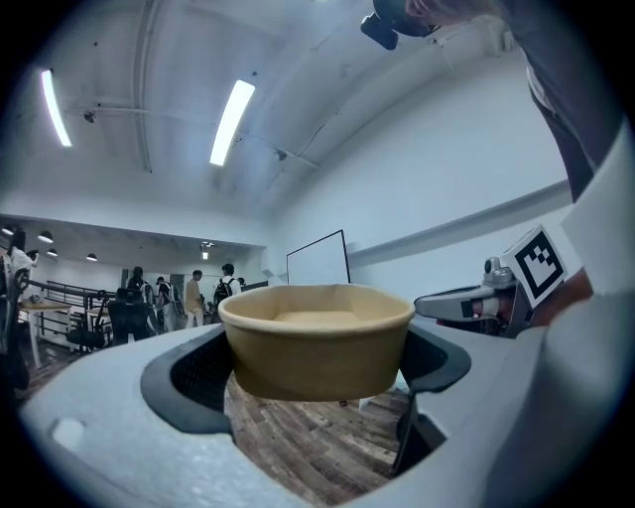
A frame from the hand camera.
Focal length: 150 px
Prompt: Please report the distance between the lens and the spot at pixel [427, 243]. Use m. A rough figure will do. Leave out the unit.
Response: 1.2

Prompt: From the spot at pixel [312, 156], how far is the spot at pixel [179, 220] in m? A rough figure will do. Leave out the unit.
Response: 2.7

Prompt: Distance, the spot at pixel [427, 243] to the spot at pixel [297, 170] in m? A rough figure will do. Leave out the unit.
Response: 2.3

